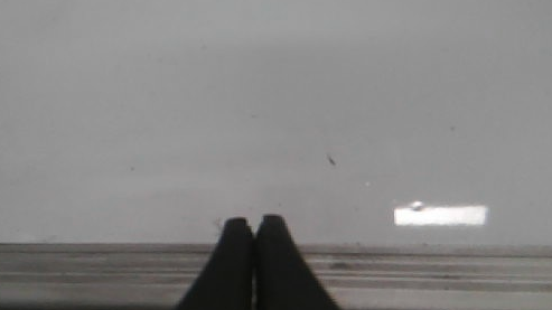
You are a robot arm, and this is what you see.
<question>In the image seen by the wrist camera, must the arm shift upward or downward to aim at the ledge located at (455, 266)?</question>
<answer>Down</answer>
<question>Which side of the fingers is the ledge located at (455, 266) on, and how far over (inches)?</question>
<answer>Right by 2.2 inches</answer>
